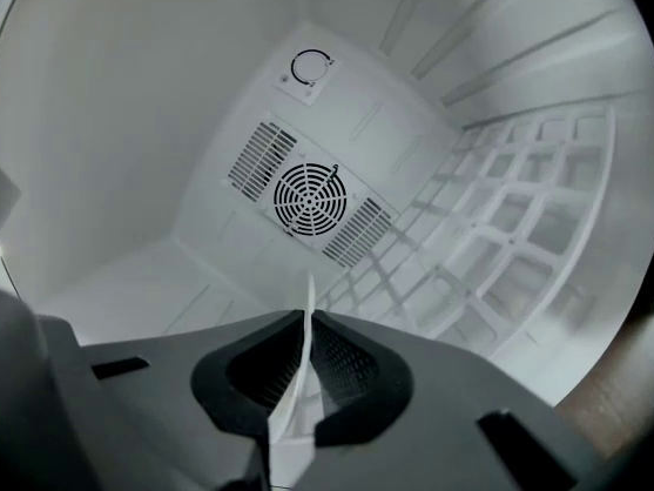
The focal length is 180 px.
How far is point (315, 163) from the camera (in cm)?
19.1
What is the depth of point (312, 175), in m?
0.195
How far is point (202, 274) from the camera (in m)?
0.229
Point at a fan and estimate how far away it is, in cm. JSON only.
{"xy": [309, 193], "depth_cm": 19.9}
